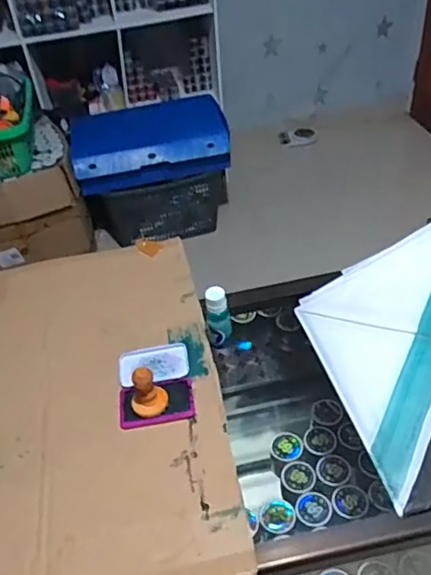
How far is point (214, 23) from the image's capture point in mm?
2654

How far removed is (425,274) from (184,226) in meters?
1.97

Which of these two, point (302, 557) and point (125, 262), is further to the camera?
point (125, 262)

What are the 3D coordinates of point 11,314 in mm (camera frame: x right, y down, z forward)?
(-353, 48, 942)

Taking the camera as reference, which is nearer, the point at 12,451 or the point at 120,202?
the point at 12,451

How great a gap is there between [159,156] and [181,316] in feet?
5.07

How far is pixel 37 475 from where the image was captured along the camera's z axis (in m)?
0.68

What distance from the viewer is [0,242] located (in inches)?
89.40

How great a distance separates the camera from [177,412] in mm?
731

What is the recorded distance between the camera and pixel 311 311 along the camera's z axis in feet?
2.76

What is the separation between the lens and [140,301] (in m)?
0.89

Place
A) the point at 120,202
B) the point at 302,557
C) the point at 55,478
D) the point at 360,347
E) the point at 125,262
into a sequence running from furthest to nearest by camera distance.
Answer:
1. the point at 120,202
2. the point at 125,262
3. the point at 360,347
4. the point at 55,478
5. the point at 302,557

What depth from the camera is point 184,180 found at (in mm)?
2477

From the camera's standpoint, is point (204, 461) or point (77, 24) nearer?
point (204, 461)

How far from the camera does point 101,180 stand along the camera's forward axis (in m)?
2.27

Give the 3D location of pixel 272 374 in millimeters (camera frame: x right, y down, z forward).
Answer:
(157, 242, 1490)

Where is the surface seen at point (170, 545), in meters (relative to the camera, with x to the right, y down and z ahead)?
(-0.049, 0.284, 0.586)

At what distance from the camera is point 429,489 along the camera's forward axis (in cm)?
59.9

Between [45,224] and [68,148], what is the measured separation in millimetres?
341

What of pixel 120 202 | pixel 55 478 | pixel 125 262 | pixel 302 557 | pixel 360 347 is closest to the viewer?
pixel 302 557

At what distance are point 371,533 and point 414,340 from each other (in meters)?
0.26

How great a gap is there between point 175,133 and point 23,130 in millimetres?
627

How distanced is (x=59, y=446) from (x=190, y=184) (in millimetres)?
1915
